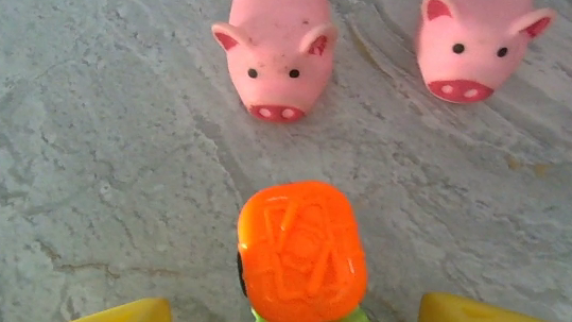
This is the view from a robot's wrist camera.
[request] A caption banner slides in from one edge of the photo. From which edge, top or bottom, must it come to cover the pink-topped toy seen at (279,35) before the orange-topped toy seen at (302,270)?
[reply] Top
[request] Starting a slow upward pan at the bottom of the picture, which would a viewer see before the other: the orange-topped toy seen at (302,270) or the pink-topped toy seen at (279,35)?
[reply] The orange-topped toy
